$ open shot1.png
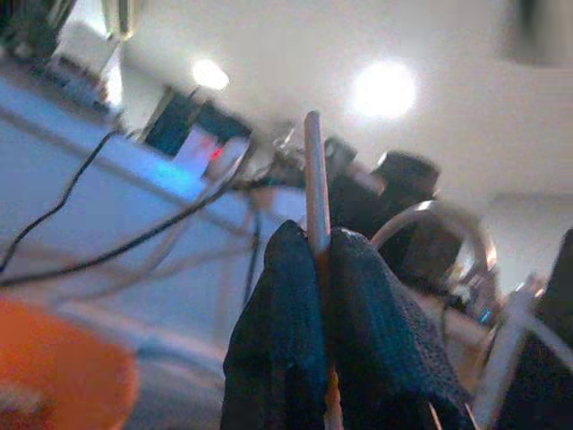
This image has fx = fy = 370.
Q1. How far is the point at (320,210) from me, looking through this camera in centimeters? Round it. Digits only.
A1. 10

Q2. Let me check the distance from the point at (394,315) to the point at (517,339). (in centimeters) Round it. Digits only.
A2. 65

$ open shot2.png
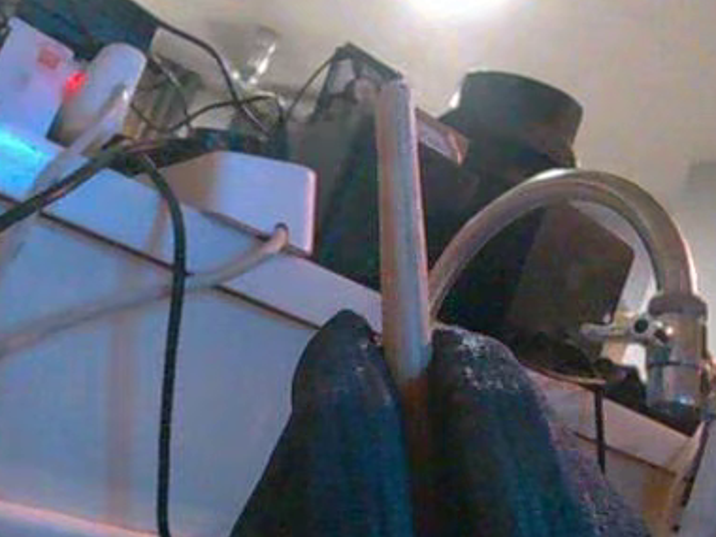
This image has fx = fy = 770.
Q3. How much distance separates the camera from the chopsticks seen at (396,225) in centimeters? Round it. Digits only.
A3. 10

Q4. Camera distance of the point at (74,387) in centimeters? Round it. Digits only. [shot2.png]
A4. 44

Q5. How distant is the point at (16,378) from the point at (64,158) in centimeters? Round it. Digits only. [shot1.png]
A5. 22

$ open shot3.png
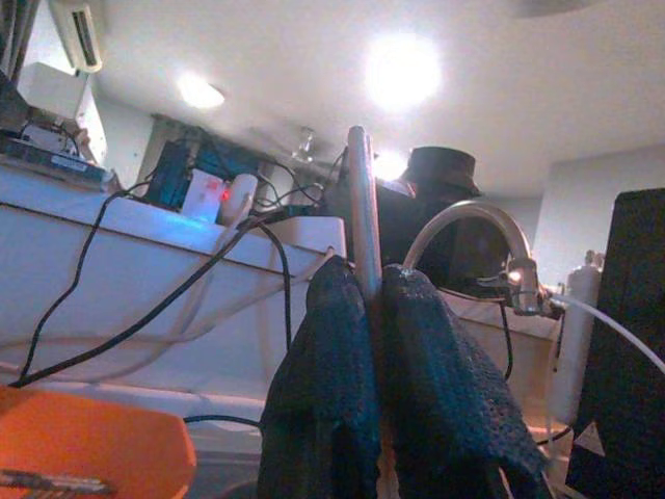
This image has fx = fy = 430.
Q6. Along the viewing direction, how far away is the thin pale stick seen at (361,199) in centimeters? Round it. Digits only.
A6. 10

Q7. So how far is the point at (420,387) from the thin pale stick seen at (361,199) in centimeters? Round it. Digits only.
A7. 5

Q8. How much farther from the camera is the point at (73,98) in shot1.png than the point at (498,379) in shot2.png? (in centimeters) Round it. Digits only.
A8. 27

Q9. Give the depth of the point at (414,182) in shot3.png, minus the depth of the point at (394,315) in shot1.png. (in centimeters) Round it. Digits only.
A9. 71

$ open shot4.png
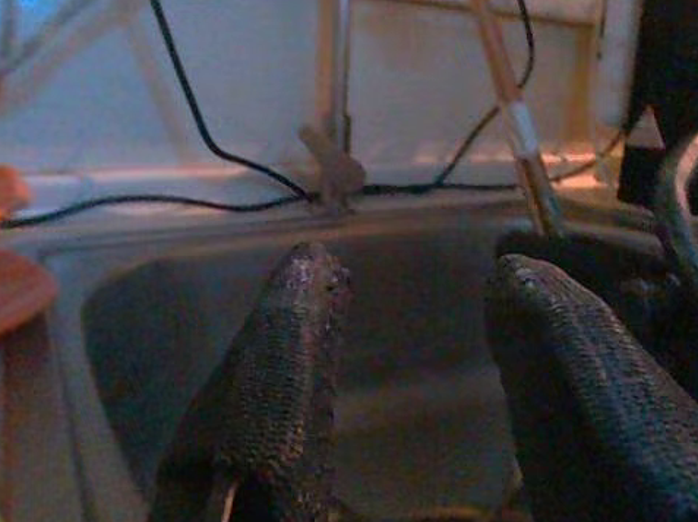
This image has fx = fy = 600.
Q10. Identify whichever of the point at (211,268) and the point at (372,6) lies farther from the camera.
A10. point at (372,6)

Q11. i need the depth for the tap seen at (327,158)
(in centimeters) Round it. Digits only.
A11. 48

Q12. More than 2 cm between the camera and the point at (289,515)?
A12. Yes

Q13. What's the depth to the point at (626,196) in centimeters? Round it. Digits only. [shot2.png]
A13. 39

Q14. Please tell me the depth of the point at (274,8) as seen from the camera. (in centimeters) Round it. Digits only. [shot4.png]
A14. 50

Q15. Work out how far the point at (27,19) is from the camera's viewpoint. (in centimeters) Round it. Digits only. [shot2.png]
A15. 45

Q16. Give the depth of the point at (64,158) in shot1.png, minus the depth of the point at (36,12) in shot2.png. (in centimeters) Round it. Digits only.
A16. -6

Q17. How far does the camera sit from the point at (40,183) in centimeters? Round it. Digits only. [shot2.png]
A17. 39

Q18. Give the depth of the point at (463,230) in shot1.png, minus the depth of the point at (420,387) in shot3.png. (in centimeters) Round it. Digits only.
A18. 33

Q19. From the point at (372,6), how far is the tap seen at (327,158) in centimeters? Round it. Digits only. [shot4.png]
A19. 18

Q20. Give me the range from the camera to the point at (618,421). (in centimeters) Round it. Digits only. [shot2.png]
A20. 64

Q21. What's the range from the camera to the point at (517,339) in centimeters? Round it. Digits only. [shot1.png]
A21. 58

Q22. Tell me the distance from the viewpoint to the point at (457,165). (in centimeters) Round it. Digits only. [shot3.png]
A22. 78

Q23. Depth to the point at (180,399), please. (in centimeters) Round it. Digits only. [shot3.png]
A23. 48

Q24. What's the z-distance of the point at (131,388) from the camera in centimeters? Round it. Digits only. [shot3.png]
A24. 46

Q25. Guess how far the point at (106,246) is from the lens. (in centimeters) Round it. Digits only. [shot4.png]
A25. 42

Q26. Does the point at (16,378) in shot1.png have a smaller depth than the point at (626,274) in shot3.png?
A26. Yes

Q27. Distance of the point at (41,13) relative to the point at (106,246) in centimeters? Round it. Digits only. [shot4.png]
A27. 18

